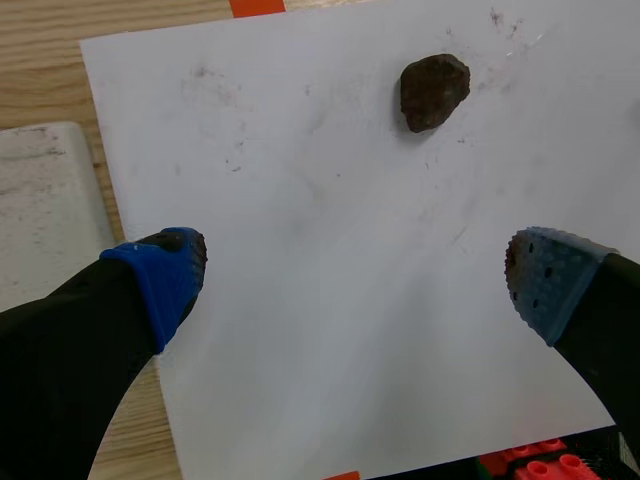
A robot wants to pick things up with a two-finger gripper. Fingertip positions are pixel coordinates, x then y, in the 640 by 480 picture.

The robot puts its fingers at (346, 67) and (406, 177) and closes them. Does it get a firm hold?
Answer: No

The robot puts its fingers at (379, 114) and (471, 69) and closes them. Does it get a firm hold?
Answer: Yes

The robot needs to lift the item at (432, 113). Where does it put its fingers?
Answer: [[398, 36], [455, 147]]

